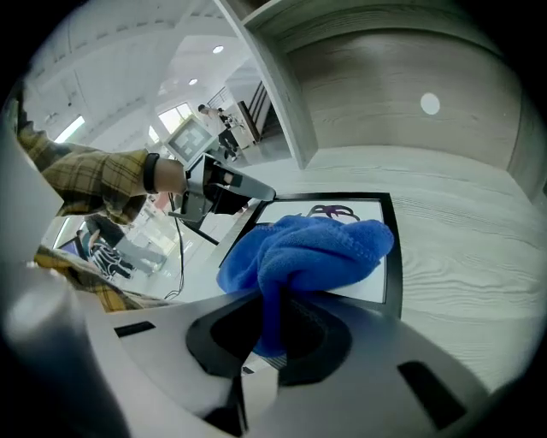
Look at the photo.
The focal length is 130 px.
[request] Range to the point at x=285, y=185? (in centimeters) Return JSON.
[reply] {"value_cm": 27.4}
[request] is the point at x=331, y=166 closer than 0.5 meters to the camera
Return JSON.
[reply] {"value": true}
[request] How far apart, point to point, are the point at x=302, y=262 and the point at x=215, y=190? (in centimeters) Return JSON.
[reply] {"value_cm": 19.5}
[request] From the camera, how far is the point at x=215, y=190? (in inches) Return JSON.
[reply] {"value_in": 8.4}
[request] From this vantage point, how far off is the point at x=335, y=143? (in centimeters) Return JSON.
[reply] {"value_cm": 31.2}
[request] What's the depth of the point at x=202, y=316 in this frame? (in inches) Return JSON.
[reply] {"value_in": 2.1}
